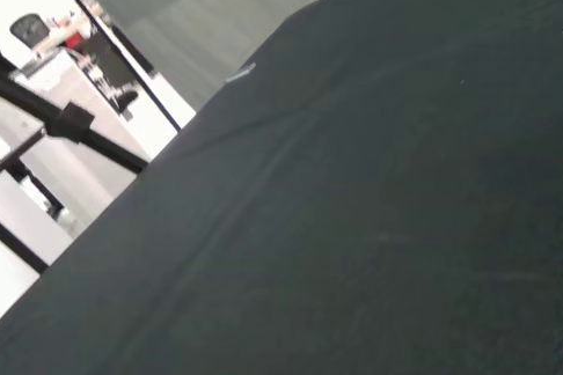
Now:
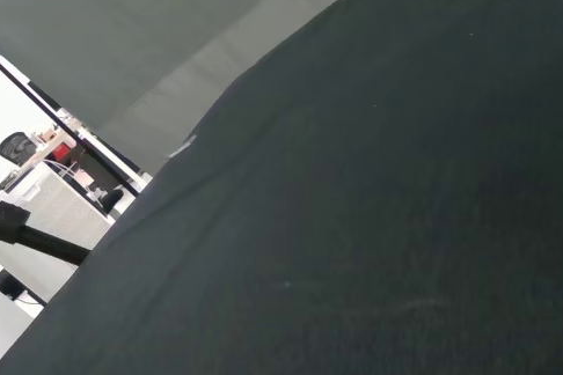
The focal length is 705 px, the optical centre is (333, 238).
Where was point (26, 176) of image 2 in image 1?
[47, 64]
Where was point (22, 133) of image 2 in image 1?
[36, 16]
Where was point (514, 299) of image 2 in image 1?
out of view
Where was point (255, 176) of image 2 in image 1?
[332, 122]
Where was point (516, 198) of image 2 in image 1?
out of view
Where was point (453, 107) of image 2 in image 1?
[546, 98]
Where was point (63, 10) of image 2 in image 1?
out of view
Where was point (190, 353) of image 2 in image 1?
[285, 281]
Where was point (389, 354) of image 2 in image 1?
[491, 314]
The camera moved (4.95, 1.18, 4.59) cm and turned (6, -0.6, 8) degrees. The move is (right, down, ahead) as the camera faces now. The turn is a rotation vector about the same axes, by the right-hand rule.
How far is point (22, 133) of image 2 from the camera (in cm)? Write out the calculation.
Same point in image 1: (36, 16)
Lens distortion: small
Without the rotation = (36, 16) rotated by (-6, 0.6, -8) degrees = (29, 137)
Disparity in x = 29 - 22 = 7 px, too small to triangulate
Depth by eye ≈ 606.1 cm
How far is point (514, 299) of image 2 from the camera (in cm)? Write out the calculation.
Same point in image 1: out of view, so can't triangulate
Depth by eye ≈ 19.0 cm
